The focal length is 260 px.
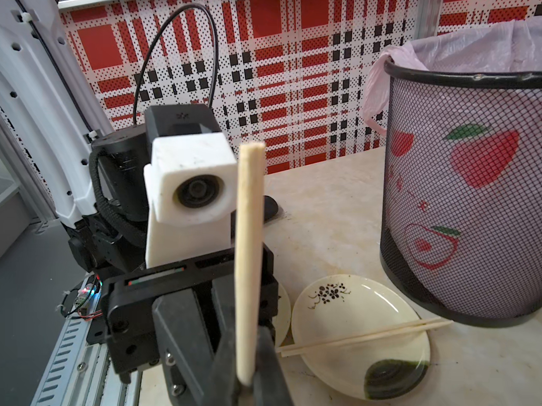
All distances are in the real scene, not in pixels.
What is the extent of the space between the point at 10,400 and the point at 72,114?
1.130 ft

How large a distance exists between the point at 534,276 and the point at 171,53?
67.8 cm

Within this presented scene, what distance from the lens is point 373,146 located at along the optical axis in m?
0.849

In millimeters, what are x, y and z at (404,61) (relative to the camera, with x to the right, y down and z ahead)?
(131, -132, 278)

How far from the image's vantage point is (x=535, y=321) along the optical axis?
0.346 metres

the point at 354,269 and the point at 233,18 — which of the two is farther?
the point at 233,18

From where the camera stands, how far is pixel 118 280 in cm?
13.8

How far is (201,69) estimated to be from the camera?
597mm

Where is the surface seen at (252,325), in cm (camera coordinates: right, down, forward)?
(-0.6, 3.4, 7.8)

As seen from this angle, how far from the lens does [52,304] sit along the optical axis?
401mm

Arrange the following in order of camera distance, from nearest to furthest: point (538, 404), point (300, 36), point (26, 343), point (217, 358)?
point (217, 358)
point (538, 404)
point (26, 343)
point (300, 36)

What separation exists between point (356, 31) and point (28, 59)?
2.232ft

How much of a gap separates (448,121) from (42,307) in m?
0.608

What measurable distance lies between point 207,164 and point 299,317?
0.986 feet

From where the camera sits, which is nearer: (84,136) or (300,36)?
(84,136)

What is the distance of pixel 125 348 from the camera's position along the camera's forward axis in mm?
132

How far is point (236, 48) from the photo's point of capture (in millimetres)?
599

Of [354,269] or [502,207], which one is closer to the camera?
[502,207]

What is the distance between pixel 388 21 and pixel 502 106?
1.927 ft

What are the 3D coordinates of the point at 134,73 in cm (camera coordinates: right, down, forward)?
(-31.1, -27.3, 55.7)

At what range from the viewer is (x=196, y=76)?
599mm

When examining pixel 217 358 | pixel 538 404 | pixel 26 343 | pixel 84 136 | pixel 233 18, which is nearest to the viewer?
pixel 217 358

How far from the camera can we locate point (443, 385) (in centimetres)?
29.3
